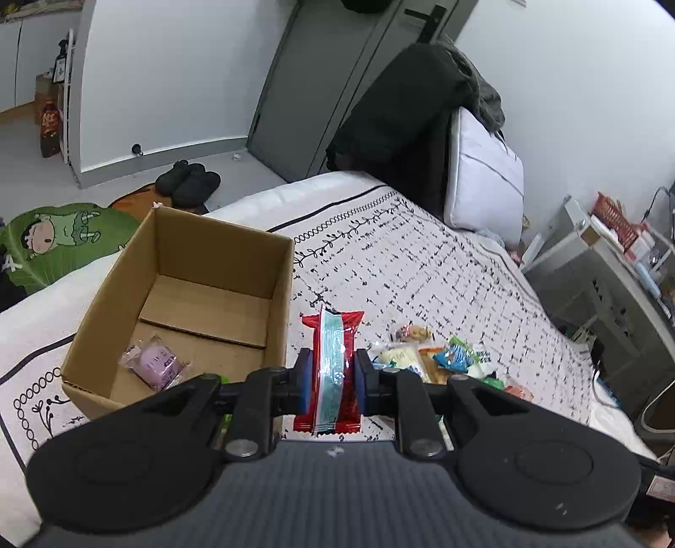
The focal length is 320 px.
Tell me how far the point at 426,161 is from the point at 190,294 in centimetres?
53.3

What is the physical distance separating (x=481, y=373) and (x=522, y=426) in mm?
350

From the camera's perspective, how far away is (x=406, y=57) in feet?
1.877

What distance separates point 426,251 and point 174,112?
1.189 m

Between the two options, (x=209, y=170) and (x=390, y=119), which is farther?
(x=209, y=170)

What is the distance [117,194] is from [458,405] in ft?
4.315

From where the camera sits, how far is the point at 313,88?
47.26 inches

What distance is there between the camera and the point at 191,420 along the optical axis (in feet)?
0.227

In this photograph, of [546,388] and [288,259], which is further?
[546,388]

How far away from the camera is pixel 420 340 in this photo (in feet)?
1.319

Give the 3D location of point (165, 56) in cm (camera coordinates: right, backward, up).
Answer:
(-64.2, -82.8, 85.4)

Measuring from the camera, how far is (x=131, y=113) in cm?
90.5

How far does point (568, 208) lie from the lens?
69.4 centimetres

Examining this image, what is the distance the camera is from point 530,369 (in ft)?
1.419

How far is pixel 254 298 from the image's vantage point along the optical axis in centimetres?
34.9

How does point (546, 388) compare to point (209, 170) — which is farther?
point (209, 170)

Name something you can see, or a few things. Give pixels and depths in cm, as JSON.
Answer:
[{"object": "red packet", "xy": [330, 371], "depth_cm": 12.9}, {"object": "open cardboard box", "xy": [186, 295], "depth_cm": 32.0}, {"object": "purple snack", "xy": [155, 363], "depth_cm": 23.0}, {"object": "white pillow", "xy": [485, 177], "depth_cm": 63.9}, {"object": "patterned bedspread", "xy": [443, 273], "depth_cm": 52.7}, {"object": "grey cabinet", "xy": [309, 77], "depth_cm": 118.5}]

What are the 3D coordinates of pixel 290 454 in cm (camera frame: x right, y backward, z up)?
(-1.0, -6.1, -3.8)
